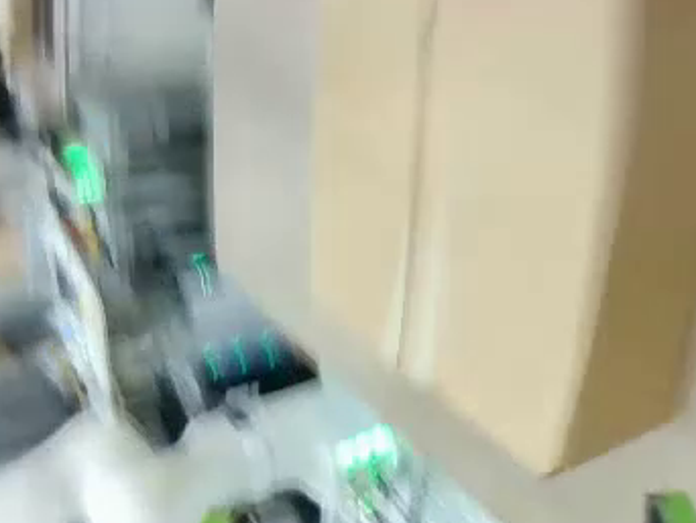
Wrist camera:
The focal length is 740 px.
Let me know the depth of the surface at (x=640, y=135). It's roughly 11.2 inches from the lens.
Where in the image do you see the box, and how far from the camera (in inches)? (x=513, y=110), 12.6 inches
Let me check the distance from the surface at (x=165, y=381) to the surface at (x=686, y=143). About 112.8 inches.
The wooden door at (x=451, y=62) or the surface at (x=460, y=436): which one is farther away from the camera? This image doesn't seem to have a wooden door in it.
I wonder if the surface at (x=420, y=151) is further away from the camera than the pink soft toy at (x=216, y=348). I can't tell, because I don't see any pink soft toy.
